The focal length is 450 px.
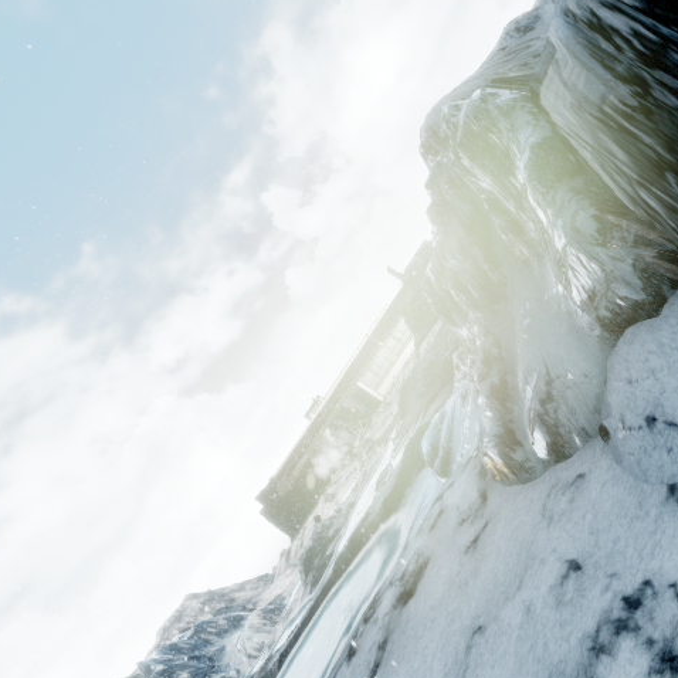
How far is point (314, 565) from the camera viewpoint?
24.9 m

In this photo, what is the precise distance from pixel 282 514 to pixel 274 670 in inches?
928

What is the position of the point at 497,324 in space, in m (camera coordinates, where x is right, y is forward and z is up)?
(2.75, 7.62, 0.28)

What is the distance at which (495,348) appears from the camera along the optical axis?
752 centimetres

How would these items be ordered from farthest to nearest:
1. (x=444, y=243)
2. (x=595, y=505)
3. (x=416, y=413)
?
(x=416, y=413) → (x=444, y=243) → (x=595, y=505)

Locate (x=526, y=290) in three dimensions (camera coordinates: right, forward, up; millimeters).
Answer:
(2983, 6888, 789)

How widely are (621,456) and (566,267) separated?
2.23 meters

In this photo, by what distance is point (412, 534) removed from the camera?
1113 cm

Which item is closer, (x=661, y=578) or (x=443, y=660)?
(x=661, y=578)

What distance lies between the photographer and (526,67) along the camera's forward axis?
25.8 ft

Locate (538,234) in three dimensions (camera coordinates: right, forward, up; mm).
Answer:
(2908, 6255, 1522)

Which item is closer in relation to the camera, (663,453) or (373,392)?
(663,453)

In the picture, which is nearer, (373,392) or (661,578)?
(661,578)

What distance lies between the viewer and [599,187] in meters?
4.78

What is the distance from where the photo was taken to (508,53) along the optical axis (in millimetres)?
8936

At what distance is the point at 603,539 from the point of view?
179 inches

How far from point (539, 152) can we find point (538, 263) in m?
1.88

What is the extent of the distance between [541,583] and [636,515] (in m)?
1.46

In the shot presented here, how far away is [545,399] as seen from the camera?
628 centimetres

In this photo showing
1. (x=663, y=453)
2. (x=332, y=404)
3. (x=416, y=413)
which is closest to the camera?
(x=663, y=453)

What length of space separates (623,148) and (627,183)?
1.42 ft

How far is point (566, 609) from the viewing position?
14.6 feet

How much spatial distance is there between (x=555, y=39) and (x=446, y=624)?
7.66 m
